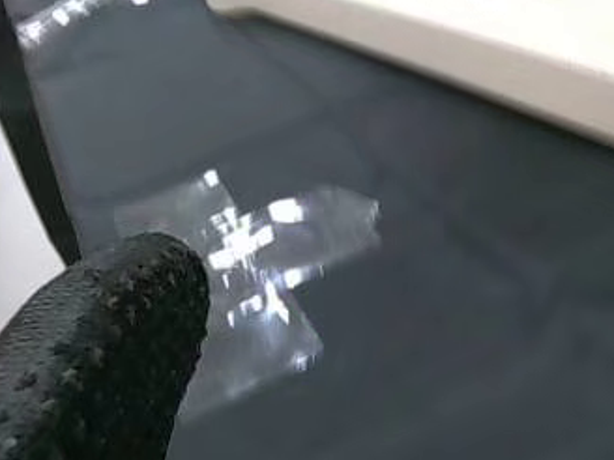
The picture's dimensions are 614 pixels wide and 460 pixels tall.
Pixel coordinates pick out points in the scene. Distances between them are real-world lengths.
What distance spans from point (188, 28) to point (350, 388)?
0.383m

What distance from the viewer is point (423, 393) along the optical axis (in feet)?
0.778

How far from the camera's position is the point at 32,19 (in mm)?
642

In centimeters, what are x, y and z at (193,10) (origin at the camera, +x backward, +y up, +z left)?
(-59.4, 17.0, 8.6)

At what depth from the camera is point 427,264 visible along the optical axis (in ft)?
0.946

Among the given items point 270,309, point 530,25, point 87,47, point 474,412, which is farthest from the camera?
point 87,47

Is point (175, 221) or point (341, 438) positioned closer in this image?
point (341, 438)

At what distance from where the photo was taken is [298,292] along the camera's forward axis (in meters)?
0.290

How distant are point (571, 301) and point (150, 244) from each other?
0.196 meters

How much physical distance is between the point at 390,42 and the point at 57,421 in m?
0.409

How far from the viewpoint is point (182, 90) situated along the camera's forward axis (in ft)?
1.538

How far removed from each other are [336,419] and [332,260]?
79 mm

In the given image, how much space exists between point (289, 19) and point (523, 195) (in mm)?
278

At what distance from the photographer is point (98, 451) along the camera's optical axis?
0.072 meters

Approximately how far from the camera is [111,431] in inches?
2.93

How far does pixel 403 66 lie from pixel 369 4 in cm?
4.3

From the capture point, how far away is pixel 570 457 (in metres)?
0.208

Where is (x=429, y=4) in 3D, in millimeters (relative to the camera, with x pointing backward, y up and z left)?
(-428, 129, -70)

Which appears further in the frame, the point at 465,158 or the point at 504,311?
the point at 465,158

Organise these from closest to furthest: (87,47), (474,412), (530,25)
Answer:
(474,412) → (530,25) → (87,47)

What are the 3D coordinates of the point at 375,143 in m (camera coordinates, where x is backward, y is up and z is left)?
(-0.372, 0.043, -0.034)

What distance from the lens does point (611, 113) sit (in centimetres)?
33.2
